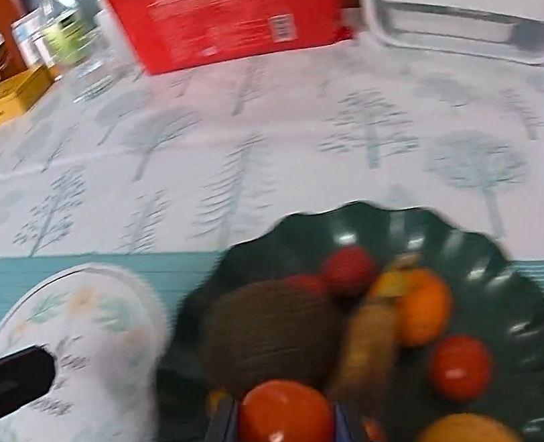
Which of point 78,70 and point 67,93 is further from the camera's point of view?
point 67,93

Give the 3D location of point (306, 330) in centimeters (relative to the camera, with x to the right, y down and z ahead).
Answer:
(1.5, 4.7, 17.3)

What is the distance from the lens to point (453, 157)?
0.327 m

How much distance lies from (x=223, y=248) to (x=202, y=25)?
333mm

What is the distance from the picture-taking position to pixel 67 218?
0.382 m

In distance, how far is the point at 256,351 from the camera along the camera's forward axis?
0.561 ft

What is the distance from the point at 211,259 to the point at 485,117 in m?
0.292

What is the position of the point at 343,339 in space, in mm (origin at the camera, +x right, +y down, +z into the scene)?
(34, 55, 184)

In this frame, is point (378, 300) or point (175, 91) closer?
point (378, 300)

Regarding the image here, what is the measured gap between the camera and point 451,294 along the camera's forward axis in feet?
0.759

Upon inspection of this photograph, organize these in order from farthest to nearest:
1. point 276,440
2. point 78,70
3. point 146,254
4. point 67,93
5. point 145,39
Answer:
point 67,93, point 78,70, point 145,39, point 146,254, point 276,440

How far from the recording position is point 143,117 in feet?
1.565

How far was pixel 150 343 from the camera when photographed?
265 mm

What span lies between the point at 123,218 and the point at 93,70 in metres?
0.342

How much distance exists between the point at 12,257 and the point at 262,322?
0.330 metres

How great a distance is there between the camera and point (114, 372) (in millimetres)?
256

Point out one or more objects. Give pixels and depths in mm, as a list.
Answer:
- dark green scalloped plate [503, 298]: 214 mm
- red tomato [284, 428]: 97 mm
- brown coconut [267, 335]: 172 mm

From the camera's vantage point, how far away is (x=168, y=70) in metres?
0.546
